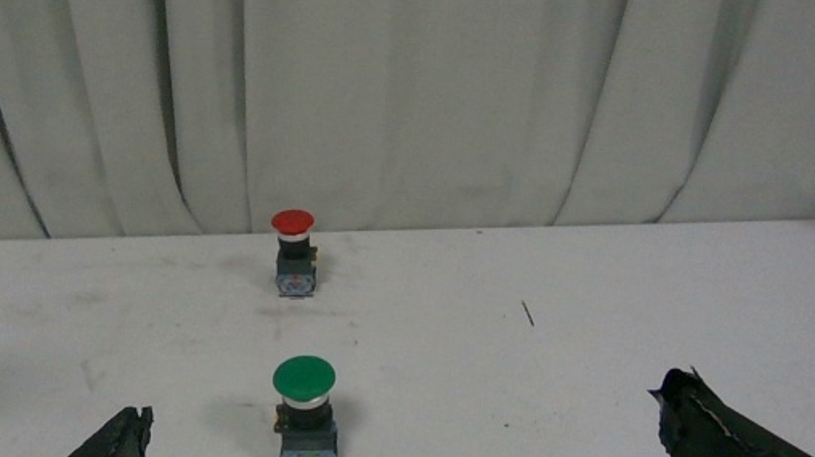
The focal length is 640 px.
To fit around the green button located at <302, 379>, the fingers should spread 1.4 inches.
